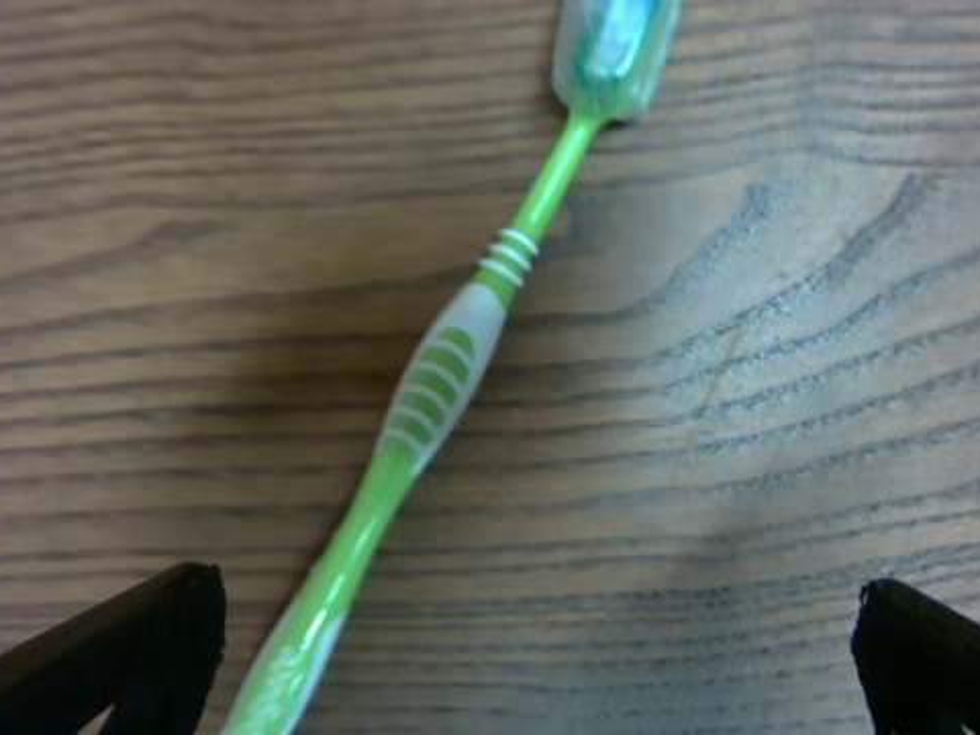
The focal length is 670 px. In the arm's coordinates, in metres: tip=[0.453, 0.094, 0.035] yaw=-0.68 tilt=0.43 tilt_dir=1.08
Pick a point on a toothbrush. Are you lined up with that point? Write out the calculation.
Toothbrush: pixel (613, 31)
Where the gripper would land: (550, 524)
Error right in the image ≈ 0.012 m
Error up in the image ≈ 0.092 m
Image right, in the arm's axes = (cos(yaw), sin(yaw)) = (cos(-0.68), sin(-0.68)) = (0.778, -0.629)
Image up, in the arm's axes = (-sin(yaw), cos(yaw)) = (0.629, 0.778)
Move = error right × image right + error up × image up = 0.012 × (0.778, -0.629) + 0.092 × (0.629, 0.778) = (0.067, 0.064) m
New position = tip + move = (0.453, 0.094) + (0.067, 0.064) = (0.520, 0.158) m
Length of the move = √(0.067² + 0.064²) = 0.093 m
Lined up (within 0.02 m)? 0.093 ≥ 0.02, so no
